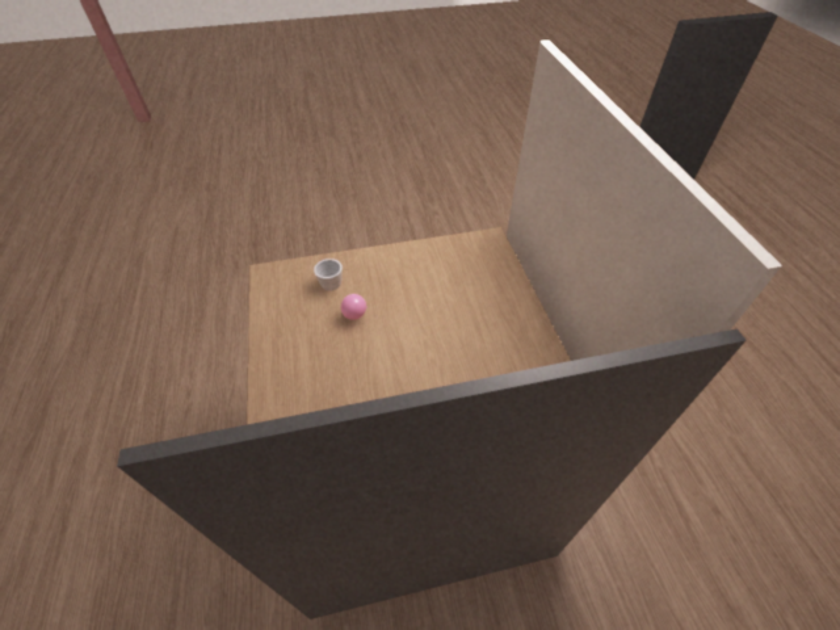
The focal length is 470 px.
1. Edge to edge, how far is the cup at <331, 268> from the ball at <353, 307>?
6.8 centimeters
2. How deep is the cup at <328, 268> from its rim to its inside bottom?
5.5 centimeters
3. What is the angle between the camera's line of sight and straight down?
40 degrees
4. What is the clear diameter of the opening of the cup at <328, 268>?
6.4 centimeters
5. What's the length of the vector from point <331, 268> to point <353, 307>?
18.4 centimeters
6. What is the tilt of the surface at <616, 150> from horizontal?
90 degrees
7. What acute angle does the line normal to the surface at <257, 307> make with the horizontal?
90 degrees
